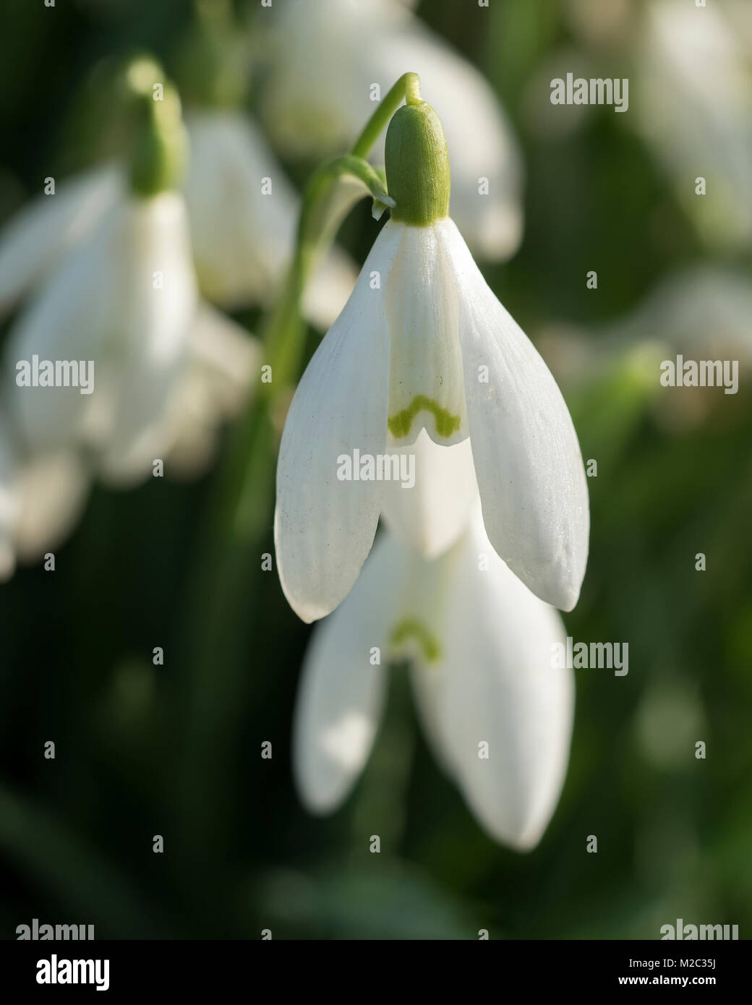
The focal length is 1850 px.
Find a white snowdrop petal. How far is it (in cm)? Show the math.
Pixel: (329, 437)
Opposite edges: (304, 618), (383, 229)
Apparent size = √((383 − 304)² + (618 − 229)²) = 397 px
Actual size ≈ 2.1 cm
Depth = focal length × actual size ÷ apparent size = 1850 × 2.1 ÷ 397 = 9.8 cm
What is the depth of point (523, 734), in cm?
12.2
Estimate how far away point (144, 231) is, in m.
0.131
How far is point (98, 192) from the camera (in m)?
0.141
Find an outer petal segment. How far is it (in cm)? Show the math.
Pixel: (520, 443)
Opposite edges: (448, 220), (566, 609)
Apparent size = √((566 − 448)² + (609 − 220)²) = 407 px
Actual size ≈ 2.2 cm
Depth = focal length × actual size ÷ apparent size = 1850 × 2.2 ÷ 407 = 10.0 cm
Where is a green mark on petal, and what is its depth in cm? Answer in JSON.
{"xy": [424, 406], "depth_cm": 10.3}
